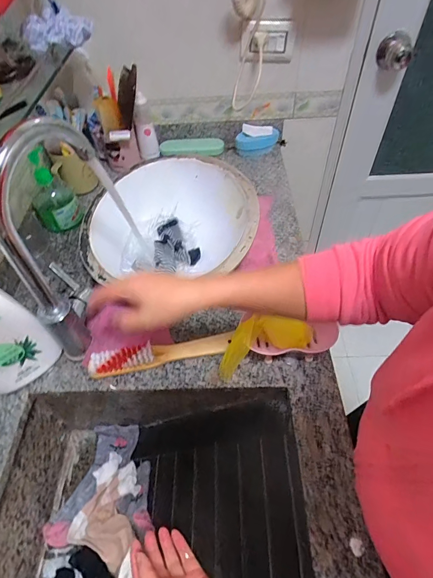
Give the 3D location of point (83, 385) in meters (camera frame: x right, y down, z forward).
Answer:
(-0.207, 0.150, 0.532)

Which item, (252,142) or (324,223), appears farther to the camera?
(324,223)

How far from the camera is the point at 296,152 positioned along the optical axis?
1.009 m

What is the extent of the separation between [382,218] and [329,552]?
3.531 ft

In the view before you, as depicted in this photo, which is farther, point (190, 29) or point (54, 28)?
point (190, 29)

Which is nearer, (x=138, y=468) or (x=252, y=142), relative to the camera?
(x=138, y=468)

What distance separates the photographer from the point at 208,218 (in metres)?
0.781

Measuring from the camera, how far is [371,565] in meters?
0.386

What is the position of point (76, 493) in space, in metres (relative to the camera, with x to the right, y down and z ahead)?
(-0.250, 0.365, 0.612)

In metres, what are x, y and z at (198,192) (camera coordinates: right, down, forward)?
(-0.041, -0.228, 0.805)

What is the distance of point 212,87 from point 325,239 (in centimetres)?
65.2

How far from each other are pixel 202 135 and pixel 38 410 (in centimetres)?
75.6

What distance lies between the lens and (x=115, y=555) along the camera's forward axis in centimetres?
54.3

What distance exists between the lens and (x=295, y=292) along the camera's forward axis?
372 mm

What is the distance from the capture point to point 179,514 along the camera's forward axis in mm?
537

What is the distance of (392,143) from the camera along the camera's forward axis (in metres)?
1.066

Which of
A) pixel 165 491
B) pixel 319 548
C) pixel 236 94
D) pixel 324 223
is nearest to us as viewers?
pixel 319 548

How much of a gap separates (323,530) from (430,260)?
340mm

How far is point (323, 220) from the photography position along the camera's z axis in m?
1.214

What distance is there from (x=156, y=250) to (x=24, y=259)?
1.261 ft

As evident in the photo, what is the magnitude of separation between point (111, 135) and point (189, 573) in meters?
0.811

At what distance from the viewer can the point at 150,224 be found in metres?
0.804

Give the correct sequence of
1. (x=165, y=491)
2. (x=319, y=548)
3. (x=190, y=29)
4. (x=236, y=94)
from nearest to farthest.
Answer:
(x=319, y=548)
(x=165, y=491)
(x=190, y=29)
(x=236, y=94)
